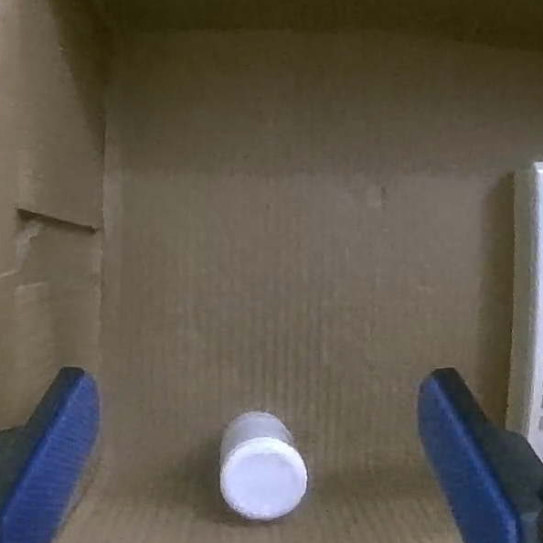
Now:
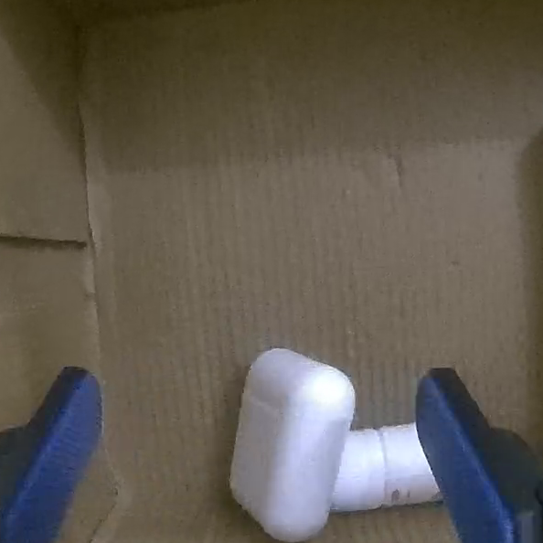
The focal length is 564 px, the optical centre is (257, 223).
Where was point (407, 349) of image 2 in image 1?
[373, 355]
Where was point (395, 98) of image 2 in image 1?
[384, 132]
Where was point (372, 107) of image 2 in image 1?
[363, 138]
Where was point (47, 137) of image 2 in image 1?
[80, 133]
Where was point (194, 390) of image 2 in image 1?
[183, 372]
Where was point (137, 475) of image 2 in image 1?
[123, 447]
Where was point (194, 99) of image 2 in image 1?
[208, 113]
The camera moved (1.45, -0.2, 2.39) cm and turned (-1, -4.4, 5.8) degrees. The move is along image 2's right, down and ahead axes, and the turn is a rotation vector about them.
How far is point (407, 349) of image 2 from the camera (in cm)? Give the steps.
In image 1: (373, 355)
Lens distortion: too large to triangulate
Depth ≈ 17.5 cm
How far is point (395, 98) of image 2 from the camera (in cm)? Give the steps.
In image 1: (384, 132)
Lens distortion: small
Without the rotation = (384, 132) rotated by (1, 4.4, -5.8) degrees = (420, 105)
Parallax in x = 420 - 395 = 25 px
Pixels from centre = 420 - 257 = 163 px
Depth = (focal length × move right - pixels from centre × move ahead) / parallax = (564 × 1.45 - 163 × 2.39) / 25 = (817.8 - 389.57) / 25 = 428.23 / 25 = 17.1 cm
